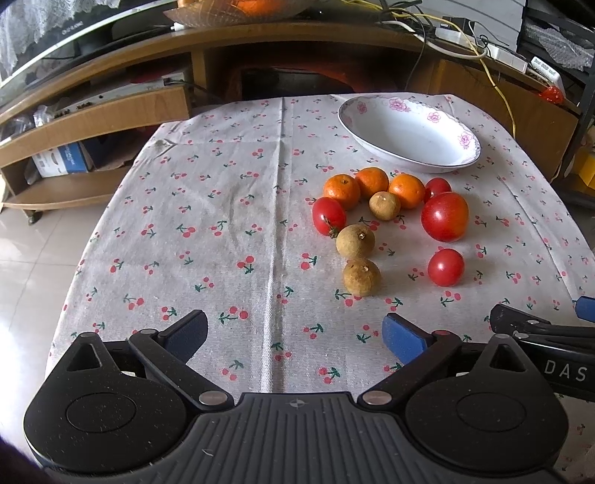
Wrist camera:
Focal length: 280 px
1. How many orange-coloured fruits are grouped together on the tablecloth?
Three
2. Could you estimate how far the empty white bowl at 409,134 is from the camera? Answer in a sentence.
It's roughly 32.4 cm from the lens.
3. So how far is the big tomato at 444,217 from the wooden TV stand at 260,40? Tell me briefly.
Around 35.0 cm, point to point.
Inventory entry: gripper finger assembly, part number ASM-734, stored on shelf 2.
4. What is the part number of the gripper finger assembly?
The part number is ASM-734.
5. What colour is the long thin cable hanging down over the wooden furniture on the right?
Yellow
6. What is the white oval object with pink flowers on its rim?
A bowl
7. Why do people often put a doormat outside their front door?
It lets people wipe dirt off their shoes before they come inside.
